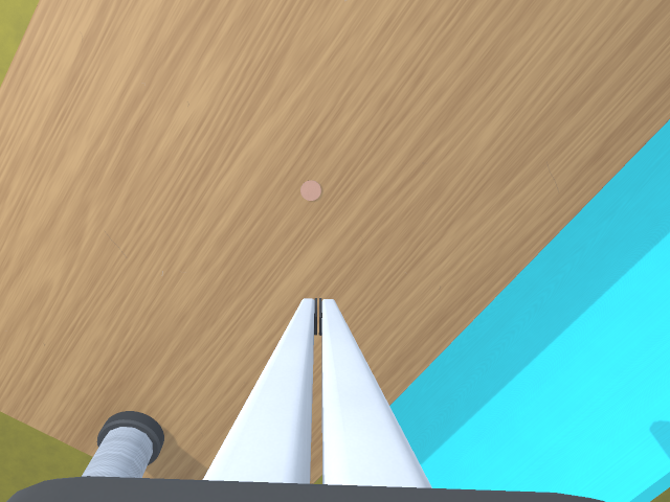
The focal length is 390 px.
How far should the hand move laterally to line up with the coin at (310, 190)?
1.1 centimeters left.
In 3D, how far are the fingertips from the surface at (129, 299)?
~39.4 centimeters.
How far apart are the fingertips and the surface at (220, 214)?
~30.9 centimeters.
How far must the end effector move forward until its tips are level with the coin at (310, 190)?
~28.8 centimeters.
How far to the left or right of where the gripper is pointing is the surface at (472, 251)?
19.2 centimeters right.
